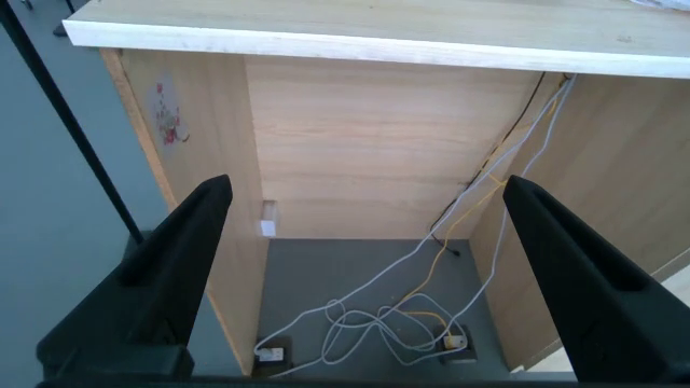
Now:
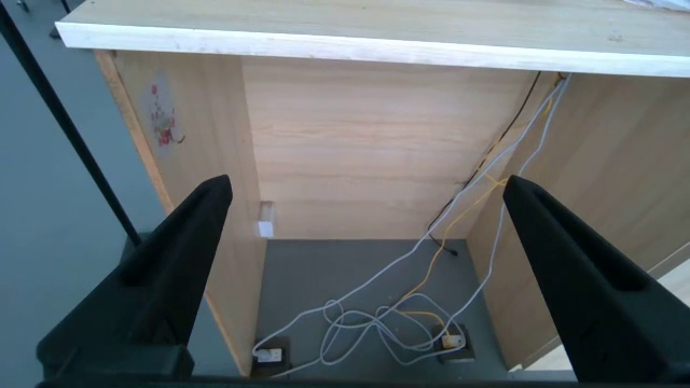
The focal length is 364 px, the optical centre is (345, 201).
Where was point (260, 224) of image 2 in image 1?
[262, 223]
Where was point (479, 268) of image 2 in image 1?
[481, 269]
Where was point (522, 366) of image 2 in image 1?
[524, 368]
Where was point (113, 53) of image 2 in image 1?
[120, 51]
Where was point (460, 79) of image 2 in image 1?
[464, 79]
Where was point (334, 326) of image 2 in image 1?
[336, 325]
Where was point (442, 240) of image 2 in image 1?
[444, 241]
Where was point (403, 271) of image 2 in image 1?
[405, 271]
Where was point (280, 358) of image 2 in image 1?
[282, 357]
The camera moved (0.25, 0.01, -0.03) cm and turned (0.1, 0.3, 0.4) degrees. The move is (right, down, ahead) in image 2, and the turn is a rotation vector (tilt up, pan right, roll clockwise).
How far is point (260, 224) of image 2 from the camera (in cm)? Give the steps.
Same point in image 1: (262, 223)
Lens distortion: small
Corrected for the turn = (262, 223) rotated by (-0.1, -0.3, -0.4) degrees = (260, 224)
Disparity in x = 260 - 260 = 0 px, too small to triangulate
Depth by eye ≈ 112.3 cm
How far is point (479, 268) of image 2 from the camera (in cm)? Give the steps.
Same point in image 1: (481, 269)
Lens distortion: small
Corrected for the turn = (481, 269) rotated by (-0.1, -0.3, -0.4) degrees = (479, 269)
Disparity in y = 269 - 268 = 1 px, too small to triangulate
Depth by eye ≈ 130.1 cm
